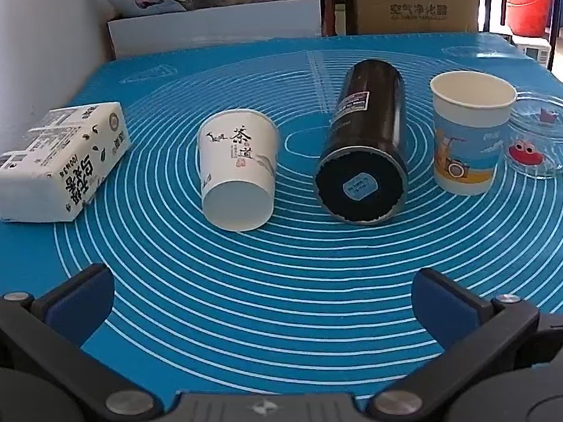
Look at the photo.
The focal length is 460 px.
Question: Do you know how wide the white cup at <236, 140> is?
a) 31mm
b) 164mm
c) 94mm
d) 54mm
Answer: d

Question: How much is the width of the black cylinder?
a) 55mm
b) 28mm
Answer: a

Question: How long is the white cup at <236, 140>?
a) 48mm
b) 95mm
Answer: b

